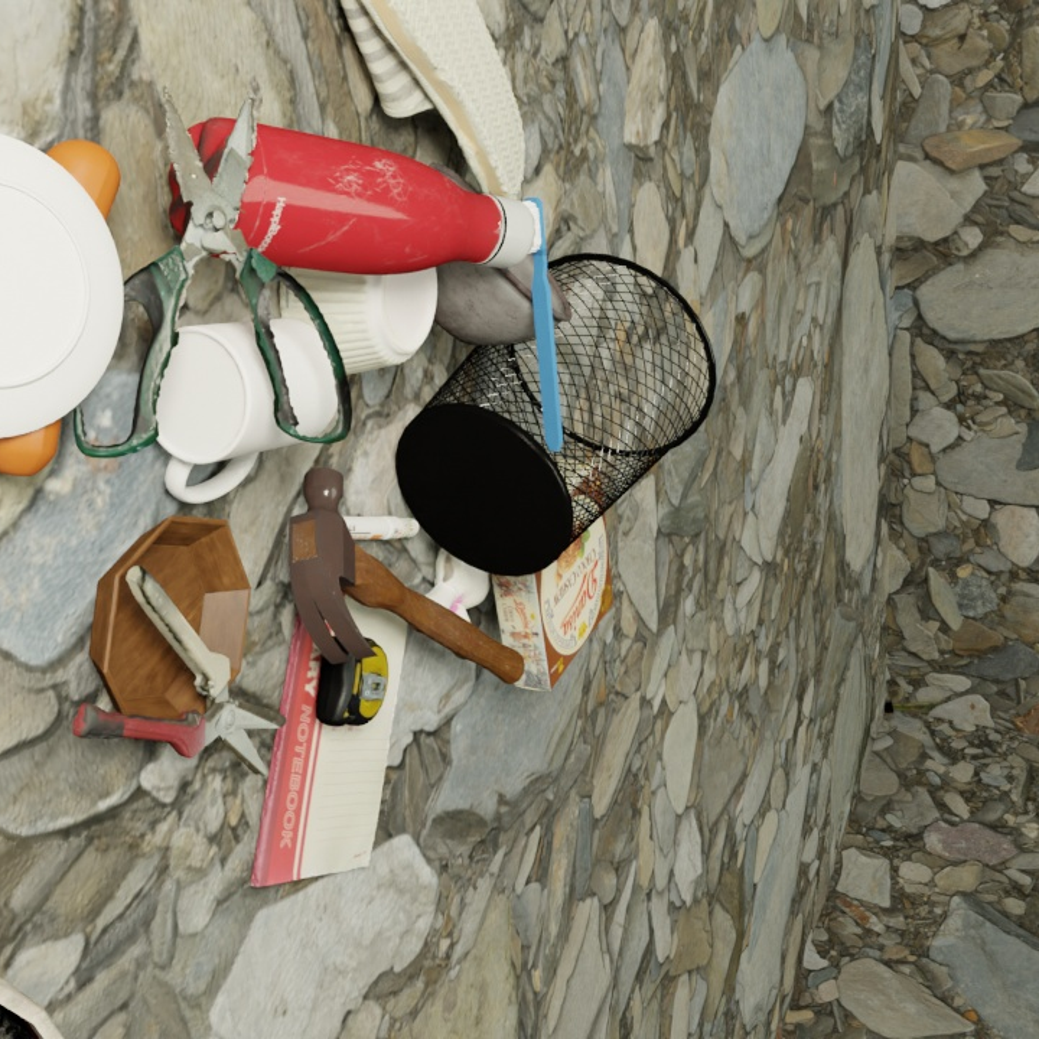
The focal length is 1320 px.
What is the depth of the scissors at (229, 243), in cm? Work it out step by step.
Edge pixels: (250, 100), (82, 453)
Real size across the line of sight ≈ 19.8 cm
Size in pixels = sqrt((250 - 82)^2 + (453 - 100)^2) = 391 px
Depth = focal length * real size / size in pixels = 1320 * 19.8 / 391 = 66.8 cm
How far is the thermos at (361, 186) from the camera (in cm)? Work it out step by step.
Edge pixels: (206, 170), (534, 235)
Real size across the line of sight ≈ 19.4 cm
Size in pixels = sqrt((534 - 206)^2 + (235 - 170)^2) = 334 px
Depth = focal length * real size / size in pixels = 1320 * 19.4 / 334 = 76.7 cm
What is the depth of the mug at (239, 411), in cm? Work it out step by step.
Edge pixels: (215, 322), (215, 499)
Real size across the line of sight ≈ 10.0 cm
Size in pixels = 499 - 322 = 177 px
Depth = focal length * real size / size in pixels = 1320 * 10.0 / 177 = 74.6 cm
